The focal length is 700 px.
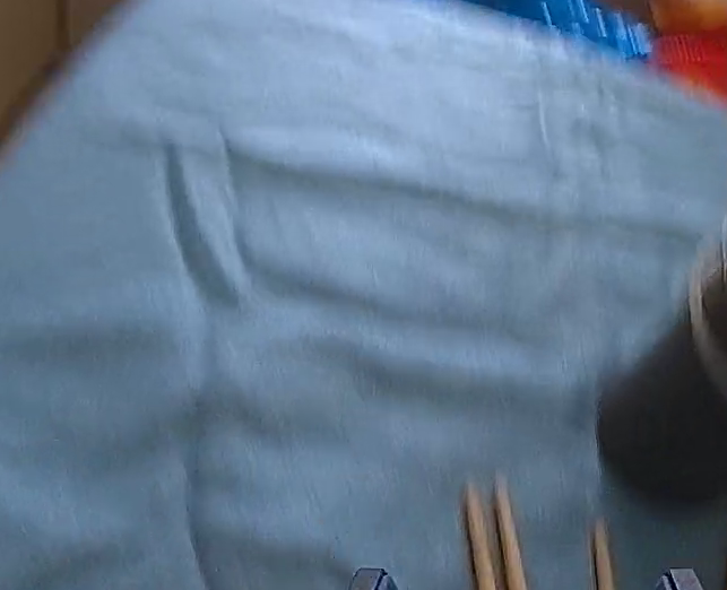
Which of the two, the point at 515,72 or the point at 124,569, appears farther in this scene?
the point at 515,72

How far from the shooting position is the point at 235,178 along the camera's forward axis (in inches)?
13.12

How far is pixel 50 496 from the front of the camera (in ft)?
0.709

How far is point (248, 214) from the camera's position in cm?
31.9

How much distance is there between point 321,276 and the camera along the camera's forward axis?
0.991 ft

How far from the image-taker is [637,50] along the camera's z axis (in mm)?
683

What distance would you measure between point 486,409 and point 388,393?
40mm

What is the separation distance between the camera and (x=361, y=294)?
0.983ft

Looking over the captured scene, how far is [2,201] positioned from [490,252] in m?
0.238

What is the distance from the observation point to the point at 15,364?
246 mm

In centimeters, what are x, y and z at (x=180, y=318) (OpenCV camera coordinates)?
(-7.4, 0.7, 27.5)

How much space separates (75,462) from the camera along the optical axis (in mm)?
226

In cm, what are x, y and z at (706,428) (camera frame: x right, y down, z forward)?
(11.6, 4.4, 21.3)

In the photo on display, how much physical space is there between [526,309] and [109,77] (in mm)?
269

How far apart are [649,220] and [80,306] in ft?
1.001

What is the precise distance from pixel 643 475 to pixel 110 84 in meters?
0.341

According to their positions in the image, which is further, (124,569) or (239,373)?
(239,373)

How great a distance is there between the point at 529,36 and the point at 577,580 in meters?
0.415

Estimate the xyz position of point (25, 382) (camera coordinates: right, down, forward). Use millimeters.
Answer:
(-131, 27, 242)

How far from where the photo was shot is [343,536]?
0.226 meters

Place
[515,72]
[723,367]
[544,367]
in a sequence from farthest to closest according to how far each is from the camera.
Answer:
[515,72] > [544,367] > [723,367]

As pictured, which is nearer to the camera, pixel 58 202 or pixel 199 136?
pixel 58 202

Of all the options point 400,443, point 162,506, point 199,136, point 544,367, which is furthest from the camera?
point 199,136
